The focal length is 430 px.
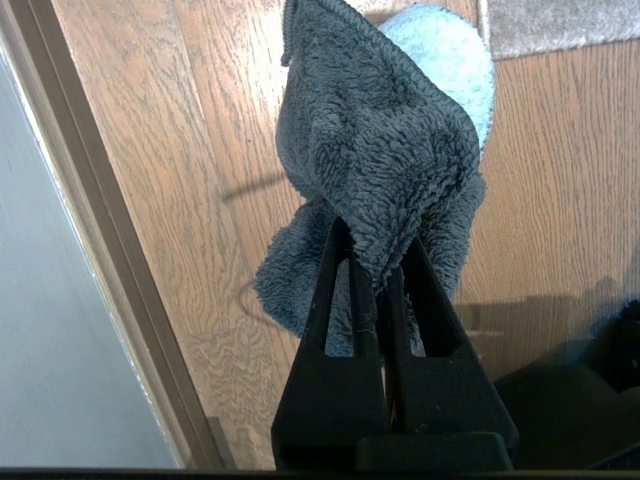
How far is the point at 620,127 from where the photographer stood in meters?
0.437

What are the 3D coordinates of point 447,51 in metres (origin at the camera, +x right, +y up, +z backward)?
(0.038, 0.056, -0.130)

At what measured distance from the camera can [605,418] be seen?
36.3 centimetres

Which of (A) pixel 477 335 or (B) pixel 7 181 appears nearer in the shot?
(B) pixel 7 181

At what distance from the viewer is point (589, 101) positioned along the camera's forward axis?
430 millimetres

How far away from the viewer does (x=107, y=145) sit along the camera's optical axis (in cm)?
47.7

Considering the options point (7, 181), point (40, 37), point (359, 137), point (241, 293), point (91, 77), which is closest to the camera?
point (359, 137)

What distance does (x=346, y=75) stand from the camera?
11.7cm

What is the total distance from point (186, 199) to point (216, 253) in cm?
7.2

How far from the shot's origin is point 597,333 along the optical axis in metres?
0.538

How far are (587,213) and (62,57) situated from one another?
57.0 centimetres

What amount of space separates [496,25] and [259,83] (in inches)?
9.24

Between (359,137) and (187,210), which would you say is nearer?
(359,137)

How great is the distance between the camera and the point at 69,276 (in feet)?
1.393

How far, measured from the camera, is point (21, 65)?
1.265 feet

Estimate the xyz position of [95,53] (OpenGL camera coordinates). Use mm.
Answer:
(-222, 186, -441)

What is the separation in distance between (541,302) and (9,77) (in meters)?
0.598

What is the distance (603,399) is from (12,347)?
20.83 inches

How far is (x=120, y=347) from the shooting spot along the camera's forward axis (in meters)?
0.488

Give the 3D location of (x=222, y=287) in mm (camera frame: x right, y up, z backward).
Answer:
(-120, -60, -544)

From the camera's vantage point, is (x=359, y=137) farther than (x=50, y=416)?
No

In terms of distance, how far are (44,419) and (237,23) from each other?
0.397m

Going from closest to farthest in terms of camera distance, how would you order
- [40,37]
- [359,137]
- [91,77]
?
[359,137] → [40,37] → [91,77]
